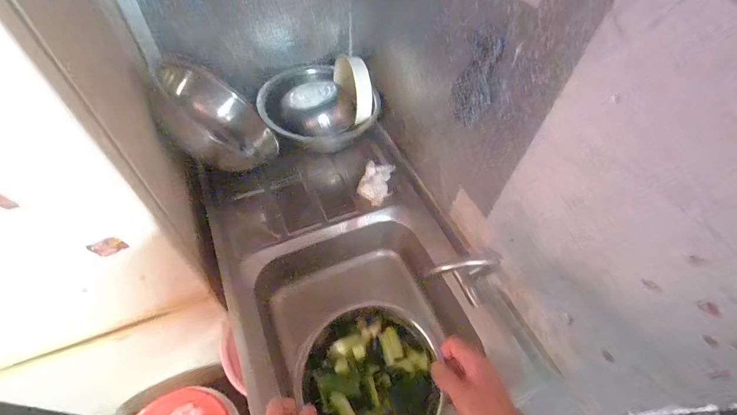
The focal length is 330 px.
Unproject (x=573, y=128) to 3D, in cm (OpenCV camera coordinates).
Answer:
(27.1, -10.4, 43.7)

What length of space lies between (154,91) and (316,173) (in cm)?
40.4

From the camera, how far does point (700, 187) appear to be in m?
0.33

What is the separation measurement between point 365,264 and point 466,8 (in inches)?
22.76

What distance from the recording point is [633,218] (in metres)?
0.39

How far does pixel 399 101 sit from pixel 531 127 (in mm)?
424

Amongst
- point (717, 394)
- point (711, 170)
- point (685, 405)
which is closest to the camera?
point (711, 170)

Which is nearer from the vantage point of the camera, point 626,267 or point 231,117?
point 626,267

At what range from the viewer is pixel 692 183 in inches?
13.04

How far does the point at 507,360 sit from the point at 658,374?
0.25 metres

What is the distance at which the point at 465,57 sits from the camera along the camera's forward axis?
0.59 m

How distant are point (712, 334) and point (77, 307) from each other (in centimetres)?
111.3

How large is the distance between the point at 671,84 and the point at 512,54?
210mm

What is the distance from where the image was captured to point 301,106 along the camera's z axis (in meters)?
0.90

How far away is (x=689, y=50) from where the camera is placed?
0.32 metres

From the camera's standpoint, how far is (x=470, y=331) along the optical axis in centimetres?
67.7

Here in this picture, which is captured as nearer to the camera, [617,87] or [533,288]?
[617,87]

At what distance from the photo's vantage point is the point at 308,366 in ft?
1.30

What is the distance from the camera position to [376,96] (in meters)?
0.92

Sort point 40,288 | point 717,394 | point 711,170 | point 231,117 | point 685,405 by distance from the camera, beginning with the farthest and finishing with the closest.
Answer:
point 231,117, point 40,288, point 685,405, point 717,394, point 711,170

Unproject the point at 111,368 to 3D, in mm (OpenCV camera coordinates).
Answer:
(-726, 457, 936)

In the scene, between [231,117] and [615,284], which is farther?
[231,117]

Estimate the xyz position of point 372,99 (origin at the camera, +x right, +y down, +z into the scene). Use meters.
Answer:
(0.010, -0.290, 0.885)
